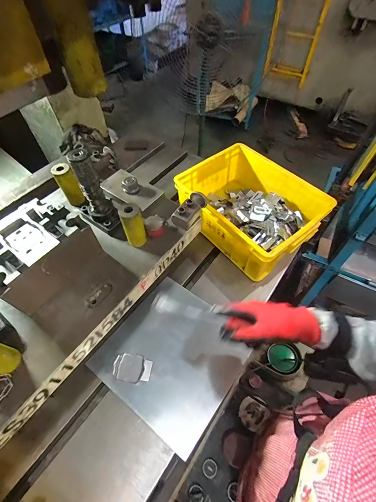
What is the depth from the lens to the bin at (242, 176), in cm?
67.5
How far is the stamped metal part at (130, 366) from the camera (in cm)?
50.2
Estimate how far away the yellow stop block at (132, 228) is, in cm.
49.7
